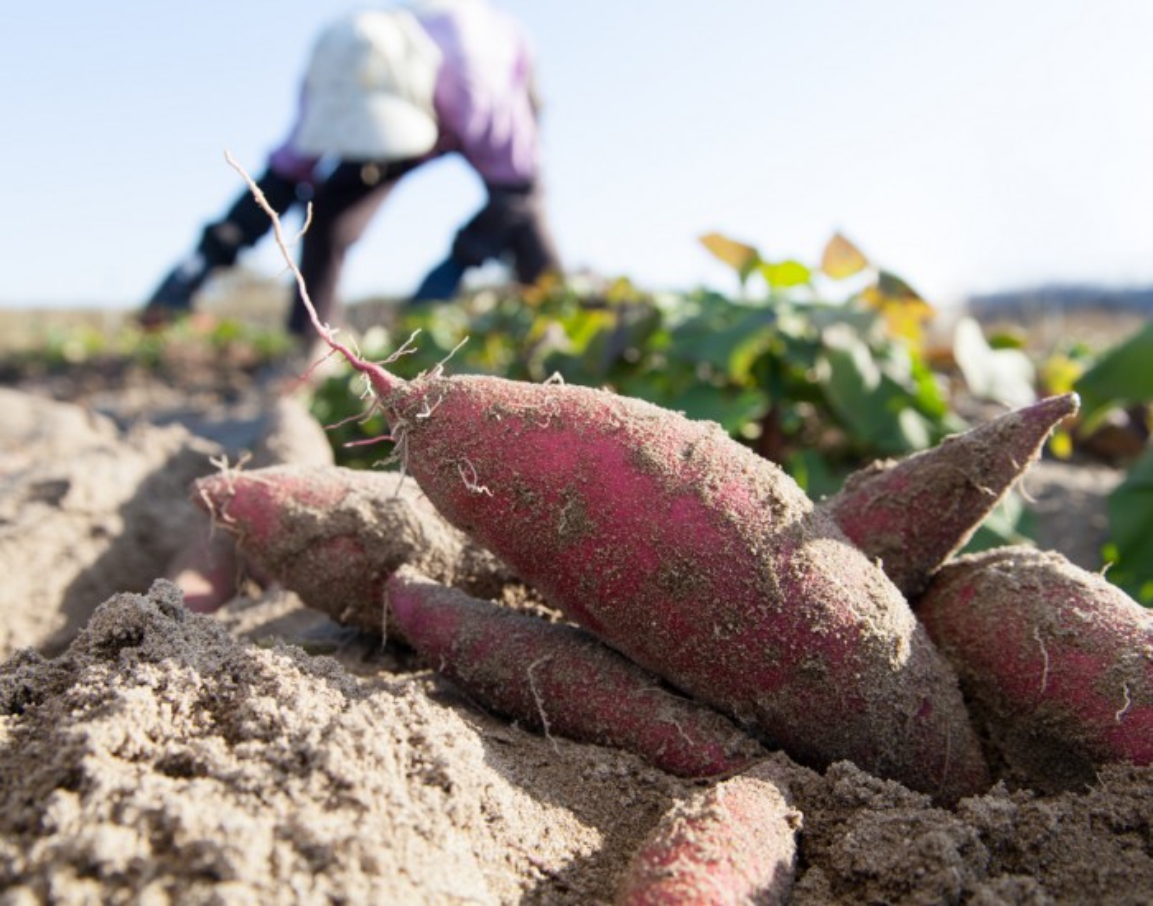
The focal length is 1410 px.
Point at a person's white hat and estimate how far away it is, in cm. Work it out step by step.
Pixel: (371, 89)
Edge pixels: (340, 155), (406, 10)
Size in the image = √((406 − 340)² + (155 − 10)²) = 159 px
Physical size ≈ 26.4 cm
Depth = focal length × physical size / size in the image = 1410 × 26.4 / 159 = 234.1 cm
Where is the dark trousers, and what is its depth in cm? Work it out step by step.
Pixel: (368, 196)
Edge pixels: (302, 239), (546, 223)
Size in the image = √((546 − 302)² + (239 − 223)²) = 245 px
Physical size ≈ 47.2 cm
Depth = focal length × physical size / size in the image = 1410 × 47.2 / 245 = 271.6 cm
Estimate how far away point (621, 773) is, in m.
1.035
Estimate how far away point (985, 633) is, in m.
1.077
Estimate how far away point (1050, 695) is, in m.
1.045
